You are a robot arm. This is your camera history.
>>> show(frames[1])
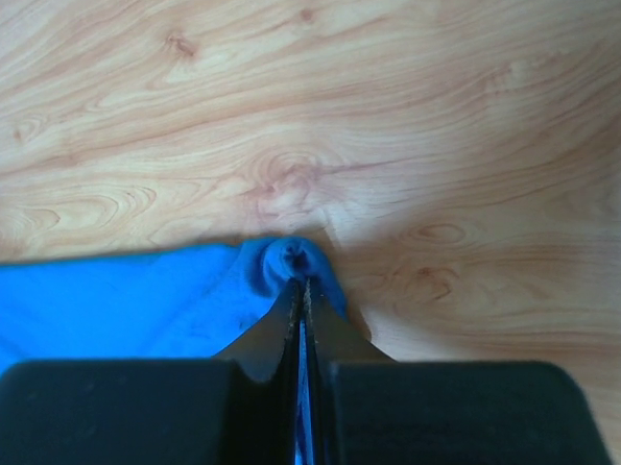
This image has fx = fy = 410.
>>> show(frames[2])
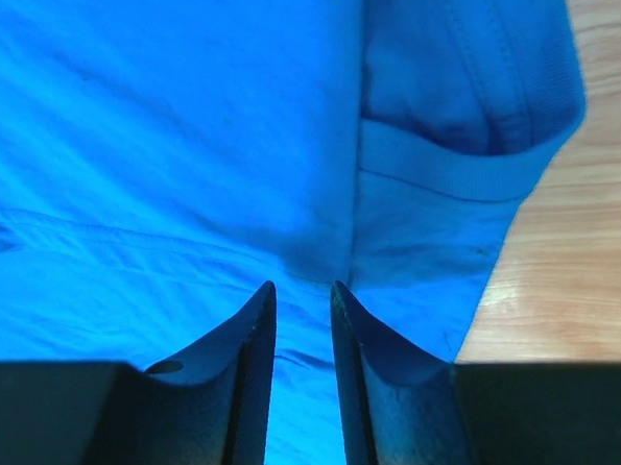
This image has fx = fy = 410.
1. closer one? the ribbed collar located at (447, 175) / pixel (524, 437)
pixel (524, 437)
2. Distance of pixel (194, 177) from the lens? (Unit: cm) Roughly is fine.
14
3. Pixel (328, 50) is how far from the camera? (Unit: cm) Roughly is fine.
11
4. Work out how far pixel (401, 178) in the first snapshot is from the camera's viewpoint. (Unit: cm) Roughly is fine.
13
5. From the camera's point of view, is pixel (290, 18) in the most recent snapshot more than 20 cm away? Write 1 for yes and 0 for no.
0
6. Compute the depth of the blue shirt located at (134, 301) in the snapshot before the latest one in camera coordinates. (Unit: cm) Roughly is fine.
22
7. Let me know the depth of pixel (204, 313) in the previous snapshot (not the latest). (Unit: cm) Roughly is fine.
19
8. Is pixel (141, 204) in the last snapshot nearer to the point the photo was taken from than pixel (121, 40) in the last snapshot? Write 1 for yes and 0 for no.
0
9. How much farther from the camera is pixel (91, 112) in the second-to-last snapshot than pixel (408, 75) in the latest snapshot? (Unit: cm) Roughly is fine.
9
